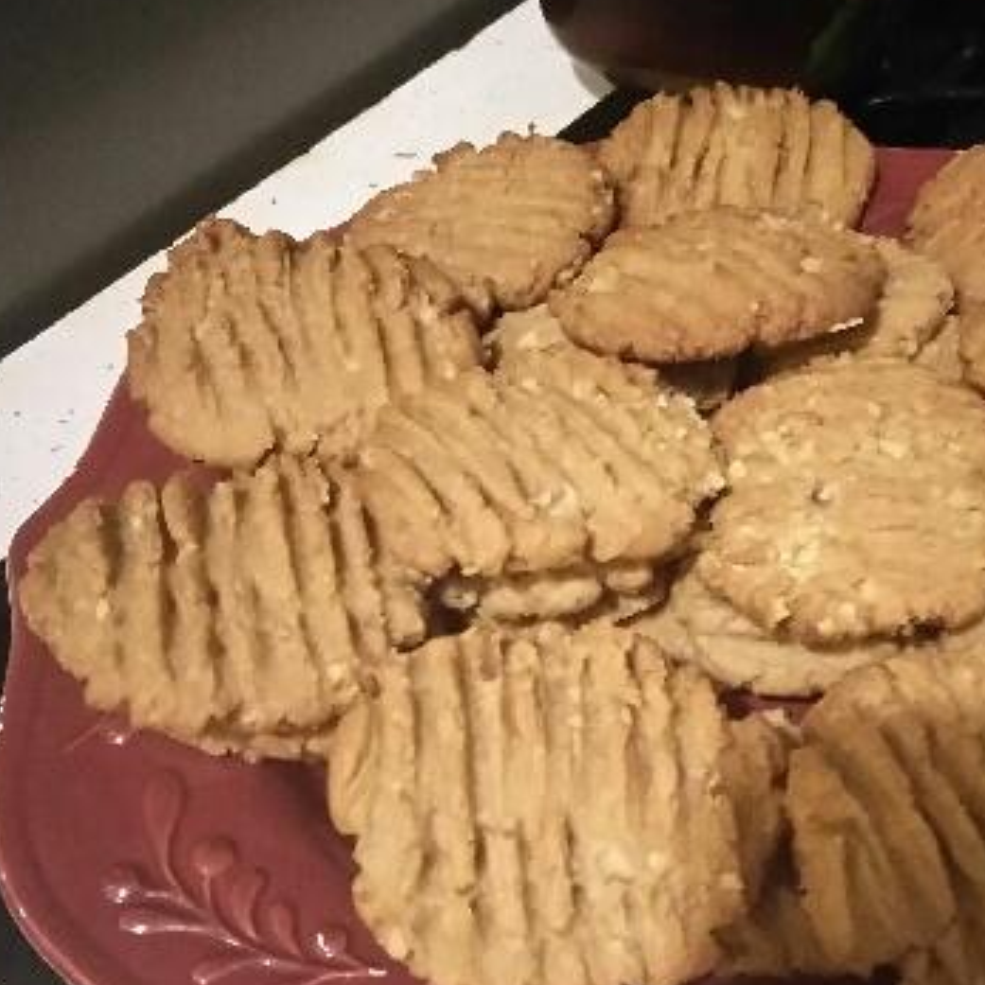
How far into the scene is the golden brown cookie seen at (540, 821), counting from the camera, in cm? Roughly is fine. 40
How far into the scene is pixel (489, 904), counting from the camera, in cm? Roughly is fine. 40
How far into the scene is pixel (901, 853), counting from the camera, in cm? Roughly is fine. 40
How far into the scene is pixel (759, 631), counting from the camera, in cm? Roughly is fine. 44
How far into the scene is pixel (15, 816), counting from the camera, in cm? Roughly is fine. 42
